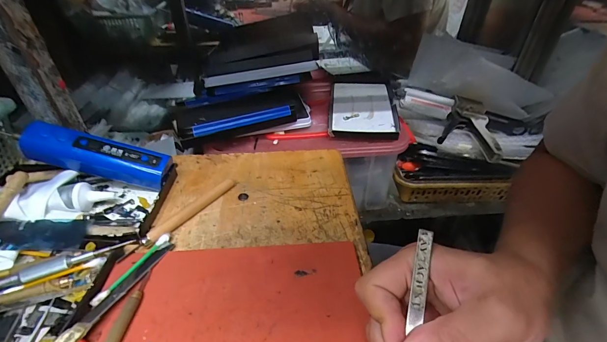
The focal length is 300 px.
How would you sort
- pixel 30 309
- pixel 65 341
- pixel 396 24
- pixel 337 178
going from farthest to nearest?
pixel 396 24 → pixel 337 178 → pixel 30 309 → pixel 65 341

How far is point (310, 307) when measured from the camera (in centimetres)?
22.3

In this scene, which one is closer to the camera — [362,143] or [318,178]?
[318,178]

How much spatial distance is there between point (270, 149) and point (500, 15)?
2.105 ft

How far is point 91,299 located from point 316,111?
0.387 m

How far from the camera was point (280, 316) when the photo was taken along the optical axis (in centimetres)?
21.7

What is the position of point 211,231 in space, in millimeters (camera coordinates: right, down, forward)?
(-86, 57, 285)

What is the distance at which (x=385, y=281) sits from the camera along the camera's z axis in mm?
183

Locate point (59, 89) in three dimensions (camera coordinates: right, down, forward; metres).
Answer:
(-0.238, -0.079, 0.297)

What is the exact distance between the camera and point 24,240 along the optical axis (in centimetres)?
24.9

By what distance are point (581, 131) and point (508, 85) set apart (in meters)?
0.277

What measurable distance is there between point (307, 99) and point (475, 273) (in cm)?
42.3

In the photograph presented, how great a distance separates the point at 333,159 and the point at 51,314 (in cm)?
28.9

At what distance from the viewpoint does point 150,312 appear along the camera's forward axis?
8.60 inches

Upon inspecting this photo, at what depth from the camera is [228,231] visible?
285 mm

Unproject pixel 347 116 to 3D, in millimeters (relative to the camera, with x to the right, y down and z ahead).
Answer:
(71, -87, 488)

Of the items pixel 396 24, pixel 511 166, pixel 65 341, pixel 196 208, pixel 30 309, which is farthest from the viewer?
pixel 396 24

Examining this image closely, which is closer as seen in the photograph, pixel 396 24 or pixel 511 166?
pixel 511 166

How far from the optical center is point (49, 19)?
2.008 ft

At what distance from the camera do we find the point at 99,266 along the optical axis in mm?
242

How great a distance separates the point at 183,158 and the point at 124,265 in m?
0.152

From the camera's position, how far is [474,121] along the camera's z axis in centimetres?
53.7

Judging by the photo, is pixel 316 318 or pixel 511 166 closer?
pixel 316 318
